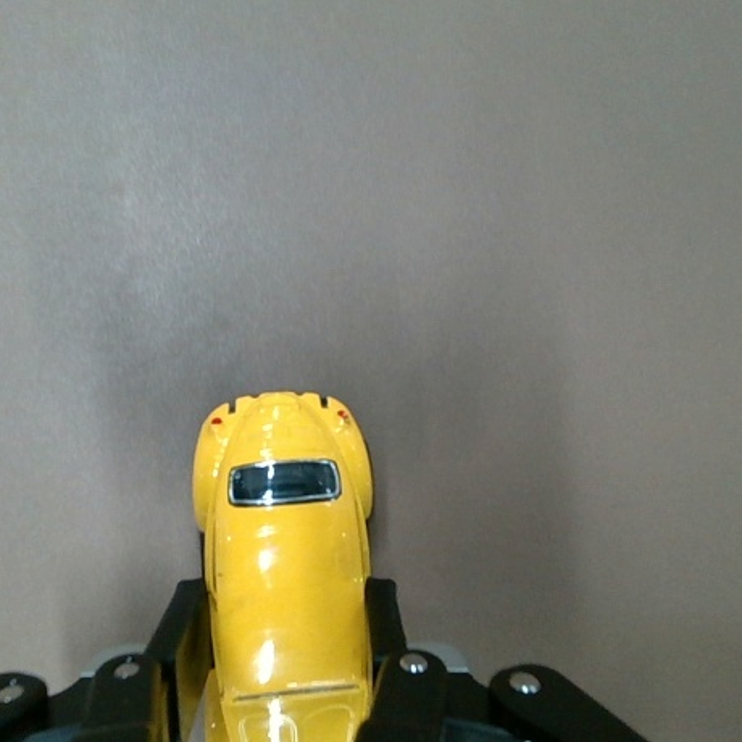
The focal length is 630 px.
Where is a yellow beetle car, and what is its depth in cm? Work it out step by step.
Pixel: (283, 491)
Edges: (205, 579), (365, 579)
Apparent size = 365 − 205 = 160 px
True size ≈ 3.6 cm
Distance = focal length × true size ÷ apparent size = 630 × 3.6 ÷ 160 = 14.2 cm
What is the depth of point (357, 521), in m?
0.147
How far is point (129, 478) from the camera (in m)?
0.175
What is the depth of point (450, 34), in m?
0.184
